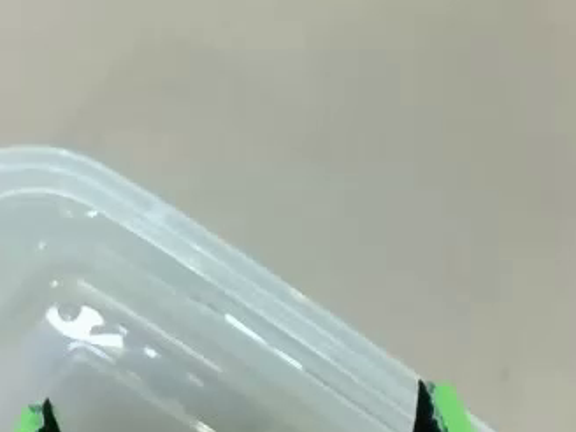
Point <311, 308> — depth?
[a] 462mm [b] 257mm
b
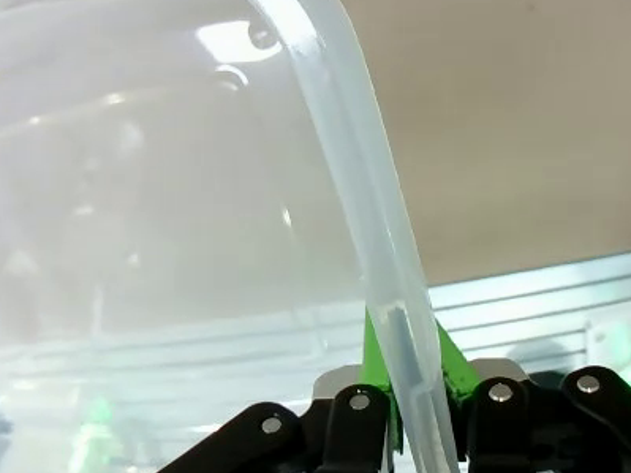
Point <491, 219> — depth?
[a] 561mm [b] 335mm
b
